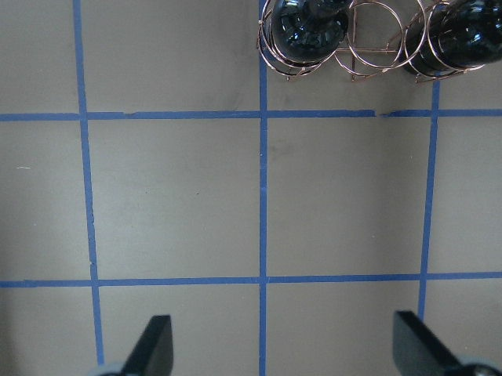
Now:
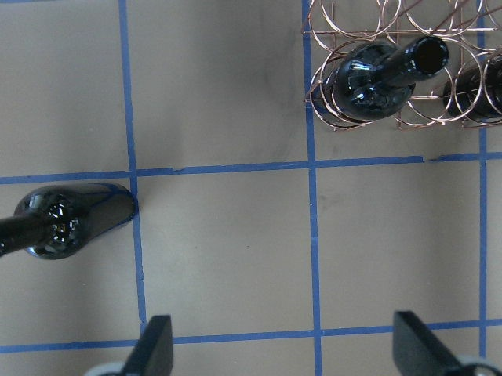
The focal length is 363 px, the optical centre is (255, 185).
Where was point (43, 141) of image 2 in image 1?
out of view
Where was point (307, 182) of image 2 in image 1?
[258, 131]
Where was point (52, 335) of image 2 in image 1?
[4, 273]
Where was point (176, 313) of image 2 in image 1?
[126, 256]
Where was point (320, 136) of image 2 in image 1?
[273, 86]
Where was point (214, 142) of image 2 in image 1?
[165, 87]
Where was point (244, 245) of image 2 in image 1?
[194, 192]
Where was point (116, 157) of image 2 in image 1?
[66, 98]
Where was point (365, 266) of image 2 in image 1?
[313, 218]
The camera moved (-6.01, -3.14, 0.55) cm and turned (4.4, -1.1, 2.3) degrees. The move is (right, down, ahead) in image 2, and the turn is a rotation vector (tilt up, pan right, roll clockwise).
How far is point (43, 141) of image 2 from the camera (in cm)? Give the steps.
Same point in image 1: out of view, so can't triangulate
Depth ≈ 49.0 cm
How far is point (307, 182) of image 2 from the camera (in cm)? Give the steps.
Same point in image 1: (258, 131)
Lens distortion: small
Corrected for the turn = (258, 131) rotated by (-4.4, 1.1, -2.3) degrees = (263, 159)
Shift in x = 263 - 307 = -44 px
Pixels from centre = 263 - 255 = 8 px
Depth = (focal length · move right - pixels from centre · move ahead) / shift = (363 · (-6.01) - 8 · 0.55) / (-44) = (-2181.63 - 4.4) / (-44) = -2186.03 / (-44) = 49.7 cm
